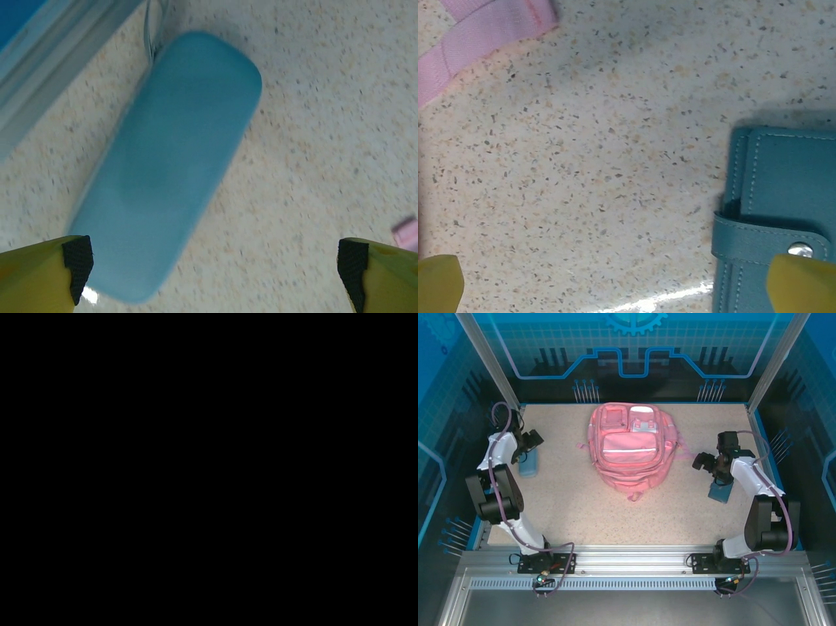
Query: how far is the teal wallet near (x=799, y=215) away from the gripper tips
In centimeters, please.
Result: 9.5 cm
